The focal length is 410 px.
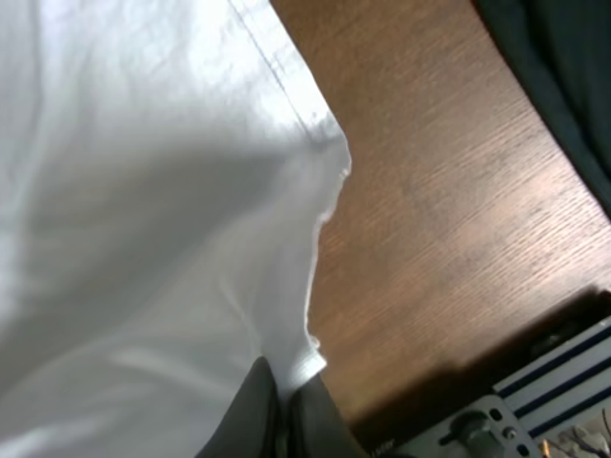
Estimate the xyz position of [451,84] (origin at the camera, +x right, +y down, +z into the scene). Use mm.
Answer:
(90, -90, 260)

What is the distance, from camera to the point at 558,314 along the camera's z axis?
29.7 cm

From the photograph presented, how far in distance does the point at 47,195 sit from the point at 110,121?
0.070 meters

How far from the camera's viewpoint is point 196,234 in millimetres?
281

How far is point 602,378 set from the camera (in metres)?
0.287

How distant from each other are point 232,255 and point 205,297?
3.8cm

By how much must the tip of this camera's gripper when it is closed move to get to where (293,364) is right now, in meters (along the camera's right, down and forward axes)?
(0.003, -0.006, -0.008)

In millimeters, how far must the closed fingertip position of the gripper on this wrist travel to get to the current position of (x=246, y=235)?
192

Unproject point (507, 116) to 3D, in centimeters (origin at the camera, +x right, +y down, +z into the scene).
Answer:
(12.6, -7.1, 26.5)

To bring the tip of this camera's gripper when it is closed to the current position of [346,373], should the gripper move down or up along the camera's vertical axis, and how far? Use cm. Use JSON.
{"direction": "down", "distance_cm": 7.2}

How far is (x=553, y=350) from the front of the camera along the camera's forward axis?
28.3 centimetres

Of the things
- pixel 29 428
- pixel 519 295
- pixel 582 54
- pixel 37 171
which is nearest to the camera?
pixel 582 54

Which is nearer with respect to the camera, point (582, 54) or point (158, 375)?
point (582, 54)

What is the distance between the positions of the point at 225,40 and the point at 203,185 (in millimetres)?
92

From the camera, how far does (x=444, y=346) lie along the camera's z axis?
0.302 m

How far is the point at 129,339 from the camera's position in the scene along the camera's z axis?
303 millimetres

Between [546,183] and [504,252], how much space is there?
51mm

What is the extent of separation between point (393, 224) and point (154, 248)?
6.53 inches

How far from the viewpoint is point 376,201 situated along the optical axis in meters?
0.278

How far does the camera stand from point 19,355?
305mm

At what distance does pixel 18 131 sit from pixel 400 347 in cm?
30.5

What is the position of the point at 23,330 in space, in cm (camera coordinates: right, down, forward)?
(-21.4, 7.7, 30.0)

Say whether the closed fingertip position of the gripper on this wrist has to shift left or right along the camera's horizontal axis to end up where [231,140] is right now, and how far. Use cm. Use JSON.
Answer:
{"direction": "left", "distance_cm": 4.3}

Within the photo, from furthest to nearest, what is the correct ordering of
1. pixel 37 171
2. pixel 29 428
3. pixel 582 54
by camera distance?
pixel 29 428, pixel 37 171, pixel 582 54

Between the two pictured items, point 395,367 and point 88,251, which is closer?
point 88,251

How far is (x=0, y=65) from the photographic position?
0.841ft

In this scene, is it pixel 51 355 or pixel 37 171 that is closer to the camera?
pixel 37 171
